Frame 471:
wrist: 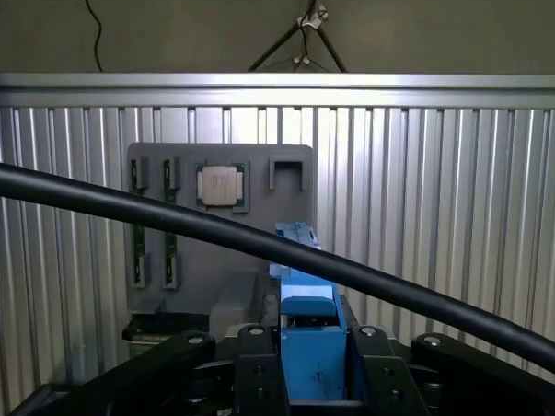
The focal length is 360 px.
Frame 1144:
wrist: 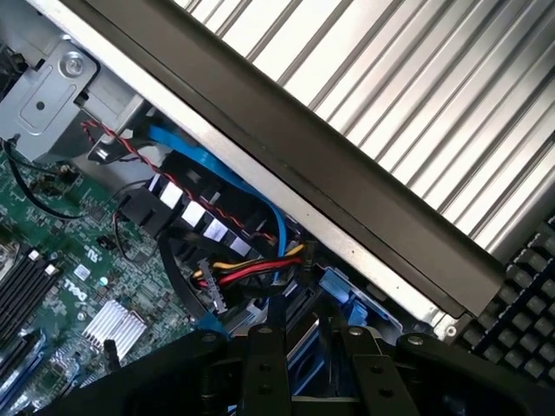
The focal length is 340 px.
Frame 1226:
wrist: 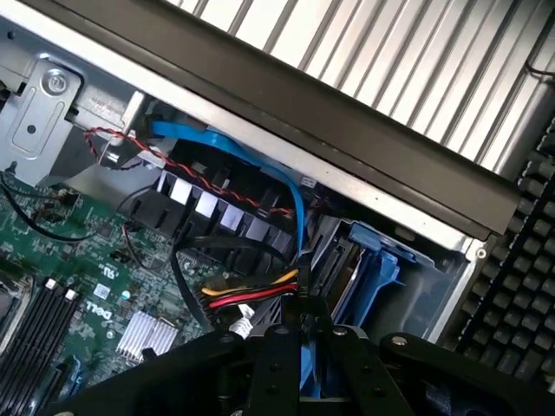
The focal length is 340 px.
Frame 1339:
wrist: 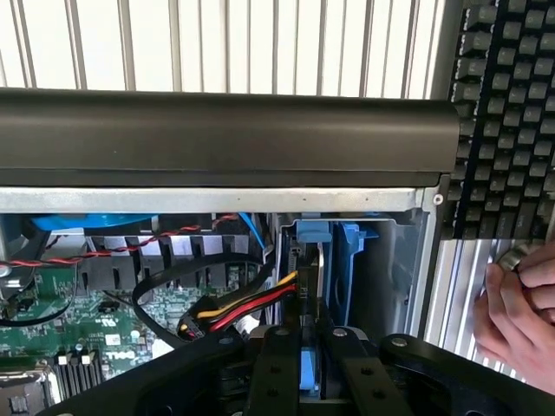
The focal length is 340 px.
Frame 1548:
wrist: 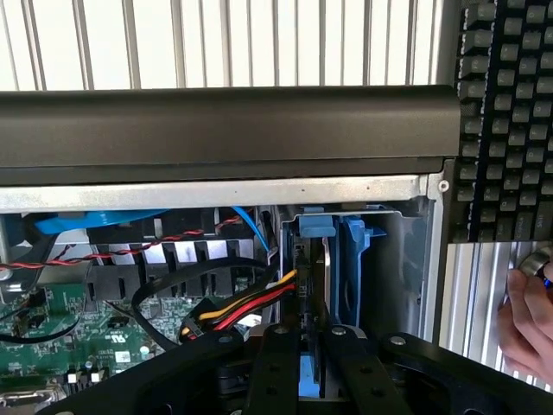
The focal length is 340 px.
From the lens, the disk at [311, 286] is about 17.6 cm away.
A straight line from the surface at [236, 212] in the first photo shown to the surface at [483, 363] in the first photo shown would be 32.6 cm long.
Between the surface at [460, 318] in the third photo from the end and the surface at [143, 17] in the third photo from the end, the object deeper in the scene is the surface at [460, 318] in the third photo from the end.
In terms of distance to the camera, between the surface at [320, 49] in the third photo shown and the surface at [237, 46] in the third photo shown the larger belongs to the surface at [320, 49] in the third photo shown.
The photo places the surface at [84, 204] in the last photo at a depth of 14.1 cm.
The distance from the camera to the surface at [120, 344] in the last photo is 32.1 cm.
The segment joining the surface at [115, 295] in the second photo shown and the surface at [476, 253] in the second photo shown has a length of 30.9 cm.
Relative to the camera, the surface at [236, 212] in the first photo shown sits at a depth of 40.1 cm.
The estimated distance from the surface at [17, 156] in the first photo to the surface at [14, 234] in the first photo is 9.1 cm.
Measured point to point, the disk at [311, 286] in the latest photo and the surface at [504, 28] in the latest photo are 26.2 cm apart.
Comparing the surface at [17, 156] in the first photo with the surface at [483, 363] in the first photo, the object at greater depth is the surface at [17, 156] in the first photo.
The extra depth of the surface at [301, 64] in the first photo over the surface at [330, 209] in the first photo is 66.4 cm.
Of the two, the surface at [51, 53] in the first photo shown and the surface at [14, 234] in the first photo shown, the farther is the surface at [51, 53] in the first photo shown.
